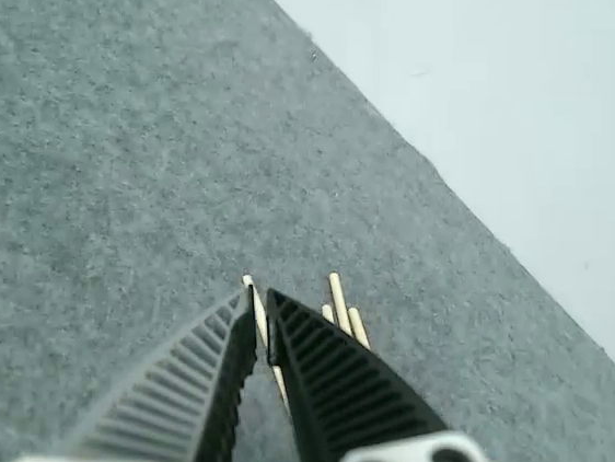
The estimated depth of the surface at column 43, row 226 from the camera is 7.6 inches.
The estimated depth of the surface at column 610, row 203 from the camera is 15.7 inches.
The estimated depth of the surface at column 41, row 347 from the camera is 6.8 inches.
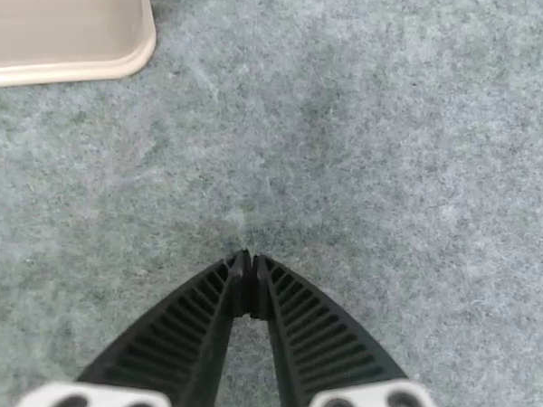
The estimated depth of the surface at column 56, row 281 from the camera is 5.2 inches.
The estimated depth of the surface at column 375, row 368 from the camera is 3.3 inches.
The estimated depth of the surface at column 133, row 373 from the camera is 3.2 inches.
